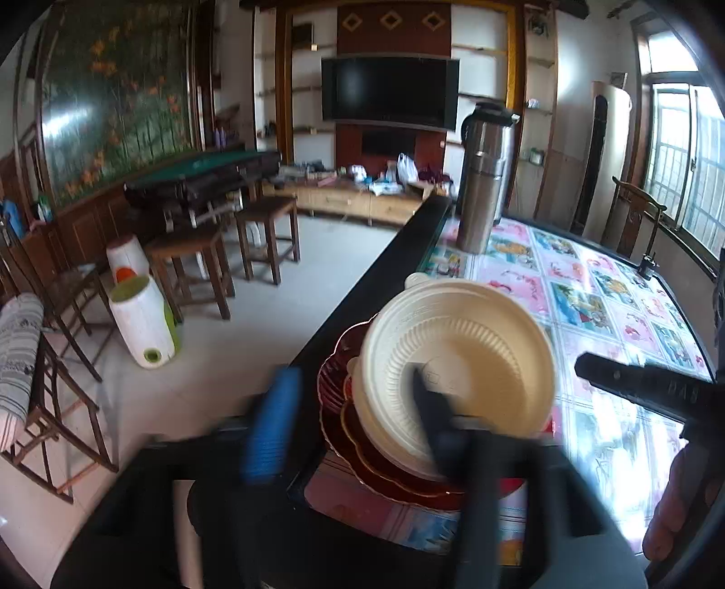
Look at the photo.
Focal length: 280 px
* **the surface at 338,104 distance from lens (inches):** 86.0
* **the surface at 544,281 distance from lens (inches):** 16.7
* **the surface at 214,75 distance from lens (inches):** 90.4
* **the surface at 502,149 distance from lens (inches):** 20.4
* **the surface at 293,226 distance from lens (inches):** 69.7
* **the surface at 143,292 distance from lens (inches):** 39.5
